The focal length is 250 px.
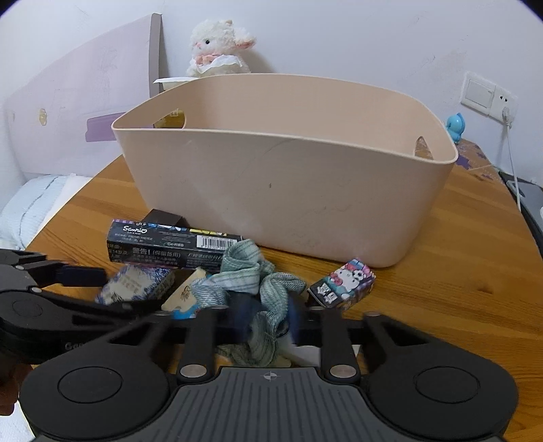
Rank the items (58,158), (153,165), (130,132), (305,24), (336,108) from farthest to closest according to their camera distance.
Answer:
(58,158)
(305,24)
(336,108)
(153,165)
(130,132)

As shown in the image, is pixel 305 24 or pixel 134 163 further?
pixel 305 24

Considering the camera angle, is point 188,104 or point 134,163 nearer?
point 134,163

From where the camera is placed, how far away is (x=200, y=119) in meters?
0.327

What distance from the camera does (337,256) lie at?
8.14 inches

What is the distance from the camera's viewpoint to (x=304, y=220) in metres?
0.184

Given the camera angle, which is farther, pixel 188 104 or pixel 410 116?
pixel 188 104

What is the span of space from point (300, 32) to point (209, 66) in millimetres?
225

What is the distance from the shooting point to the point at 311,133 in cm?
32.5

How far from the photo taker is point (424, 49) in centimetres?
36.1

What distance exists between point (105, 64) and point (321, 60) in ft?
2.124

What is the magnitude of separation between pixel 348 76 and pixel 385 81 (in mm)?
88

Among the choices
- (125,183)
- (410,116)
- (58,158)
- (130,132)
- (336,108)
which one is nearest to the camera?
(130,132)

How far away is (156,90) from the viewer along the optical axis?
0.575 m

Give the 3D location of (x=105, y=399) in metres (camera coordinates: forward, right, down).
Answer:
(0.040, -0.037, 0.036)

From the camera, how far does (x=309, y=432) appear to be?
0.039 m

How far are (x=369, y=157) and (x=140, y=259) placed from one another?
17.7 centimetres

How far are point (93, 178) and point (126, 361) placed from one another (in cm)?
42.0

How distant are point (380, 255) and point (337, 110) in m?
0.204

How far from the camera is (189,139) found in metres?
0.153

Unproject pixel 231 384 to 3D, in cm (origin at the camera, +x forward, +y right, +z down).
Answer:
(5.3, -0.9, 3.5)

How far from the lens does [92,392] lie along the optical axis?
0.133 ft

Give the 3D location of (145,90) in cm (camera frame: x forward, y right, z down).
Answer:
(54.7, -34.1, -40.6)
